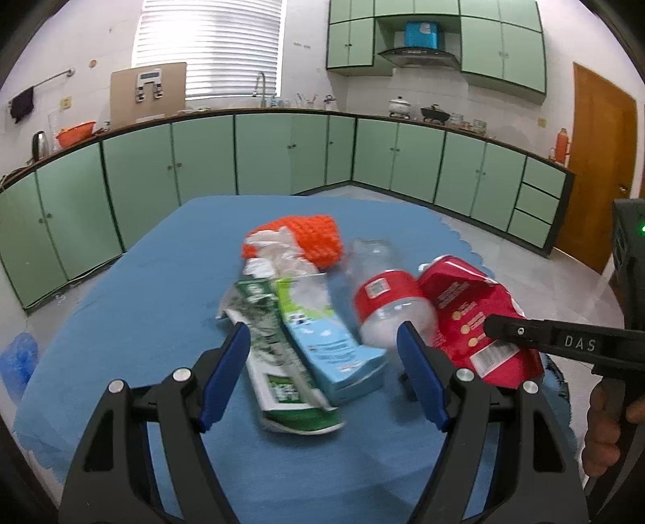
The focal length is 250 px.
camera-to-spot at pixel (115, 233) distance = 1031 mm
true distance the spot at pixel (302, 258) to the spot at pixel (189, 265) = 164 mm
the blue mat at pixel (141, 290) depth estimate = 241 mm
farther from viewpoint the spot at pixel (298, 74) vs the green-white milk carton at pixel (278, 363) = the spot at pixel (298, 74)
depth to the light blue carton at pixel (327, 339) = 178 mm
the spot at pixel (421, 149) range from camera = 1918 mm
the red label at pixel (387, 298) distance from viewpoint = 175 mm
